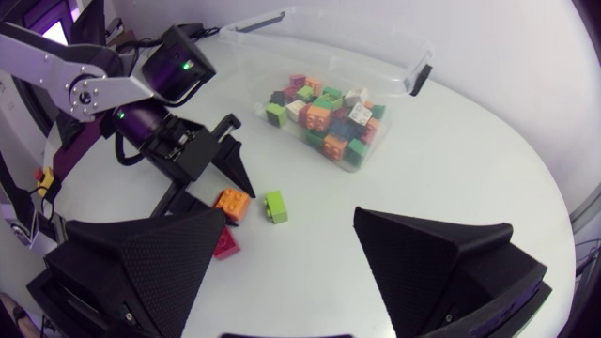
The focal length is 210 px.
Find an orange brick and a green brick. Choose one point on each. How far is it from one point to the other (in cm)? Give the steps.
Orange brick: pixel (230, 203), depth ≈ 25.0 cm
Green brick: pixel (274, 205), depth ≈ 25.5 cm
Offset in the image plane ≈ 5.4 cm
Depth offset = 25.5 - 25.0 = 0.5 cm
Total distance = √(offset in the image plane² + depth offset²) = √(5.4² + 0.5²) = 5.4 cm
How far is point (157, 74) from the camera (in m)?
0.166
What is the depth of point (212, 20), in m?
0.823
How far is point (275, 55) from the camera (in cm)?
23.1
